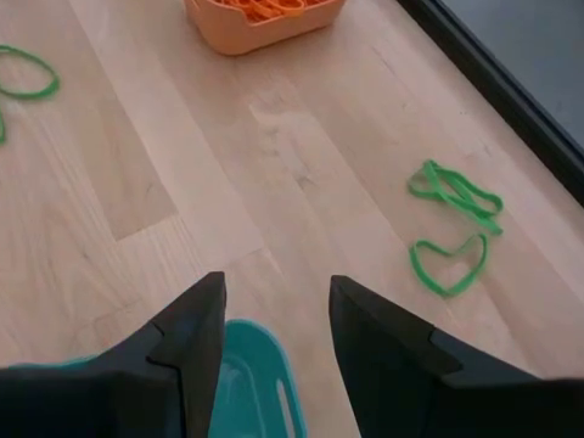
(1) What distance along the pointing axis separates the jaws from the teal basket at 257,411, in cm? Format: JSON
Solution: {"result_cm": 8.4}
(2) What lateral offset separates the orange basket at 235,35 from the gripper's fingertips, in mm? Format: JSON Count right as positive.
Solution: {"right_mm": -18}
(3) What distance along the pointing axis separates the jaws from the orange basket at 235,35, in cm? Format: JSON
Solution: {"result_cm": 25.8}
